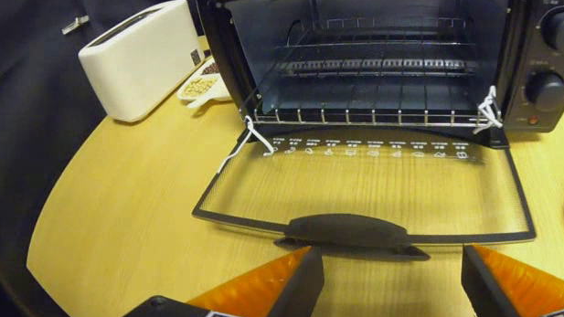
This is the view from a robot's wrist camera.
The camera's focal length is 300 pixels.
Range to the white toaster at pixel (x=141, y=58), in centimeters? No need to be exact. 41 centimeters.
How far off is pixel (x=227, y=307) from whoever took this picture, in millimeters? 100 millimeters.
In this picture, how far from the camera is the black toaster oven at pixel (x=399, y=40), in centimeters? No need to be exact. 36 centimeters.
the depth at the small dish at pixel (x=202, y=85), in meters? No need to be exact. 0.46 meters.
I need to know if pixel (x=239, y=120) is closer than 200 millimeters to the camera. Nope.
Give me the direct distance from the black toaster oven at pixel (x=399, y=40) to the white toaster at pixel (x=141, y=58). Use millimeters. 391 millimeters.
